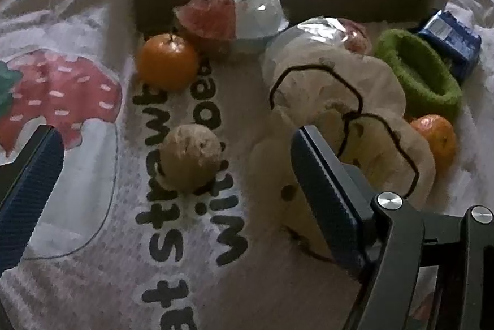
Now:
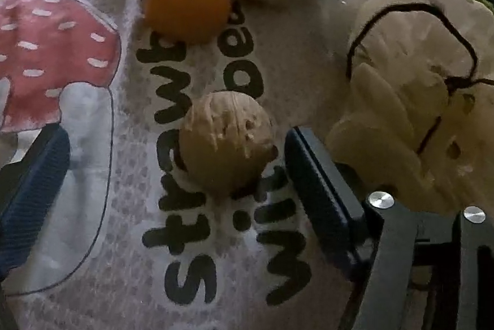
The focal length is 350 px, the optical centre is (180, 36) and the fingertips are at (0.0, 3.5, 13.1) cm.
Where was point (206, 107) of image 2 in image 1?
[175, 134]
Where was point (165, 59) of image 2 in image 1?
[152, 102]
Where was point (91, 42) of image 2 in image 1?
[101, 91]
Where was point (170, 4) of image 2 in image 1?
[154, 65]
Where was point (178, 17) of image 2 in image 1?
[160, 74]
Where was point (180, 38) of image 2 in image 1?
[162, 88]
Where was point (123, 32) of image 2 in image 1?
[123, 84]
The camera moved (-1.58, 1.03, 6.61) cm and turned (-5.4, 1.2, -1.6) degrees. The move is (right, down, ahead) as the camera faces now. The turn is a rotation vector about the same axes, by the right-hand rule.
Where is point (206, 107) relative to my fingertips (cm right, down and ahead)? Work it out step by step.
In image 1: (175, 134)
Lens distortion: small
Without the rotation = (175, 134) rotated by (5.4, -1.2, 1.6) degrees = (166, 99)
Disparity in x = 166 - 206 = -40 px
Pixels from centre = 166 - 180 = -14 px
Depth = (focal length × move right - pixels from centre × move ahead) / disparity = (350 × (-1.58) - (-14) × 6.61) / (-40) = (-553 - (-92.54)) / (-40) = -460.46 / (-40) = 11.5 cm
Right of the camera = (x - centre x) × depth / focal length = (206 - 180) × 11.5 / 350 = 0.9 cm
Down from the camera = (y - centre y) × depth / focal length = (107 - 36) × 11.5 / 350 = 2.3 cm
Offset = (right, down, depth) - fingertips = (0.9, 2.3, 11.5) - (0.0, 3.5, 13.1) = (0.9, -1.2, -1.6) cm
Is that point where the fingertips would close? maybe
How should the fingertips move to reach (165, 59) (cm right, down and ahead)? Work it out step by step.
In image 1: (152, 102)
Lens distortion: small
Without the rotation = (152, 102) rotated by (5.4, -1.2, 1.6) degrees = (144, 68)
Disparity in x = 144 - 165 = -21 px
Pixels from centre = 144 - 180 = -36 px
Depth = (focal length × move right - pixels from centre × move ahead) / disparity = (350 × (-1.58) - (-36) × 6.61) / (-21) = (-553 - (-237.96)) / (-21) = -315.04 / (-21) = 15.0 cm
Right of the camera = (x - centre x) × depth / focal length = (165 - 180) × 15.0 / 350 = -0.6 cm
Down from the camera = (y - centre y) × depth / focal length = (59 - 36) × 15.0 / 350 = 1.0 cm
Offset = (right, down, depth) - fingertips = (-0.6, 1.0, 15.0) - (0.0, 3.5, 13.1) = (-0.6, -2.5, 1.9) cm
Is that point where the fingertips would close? no
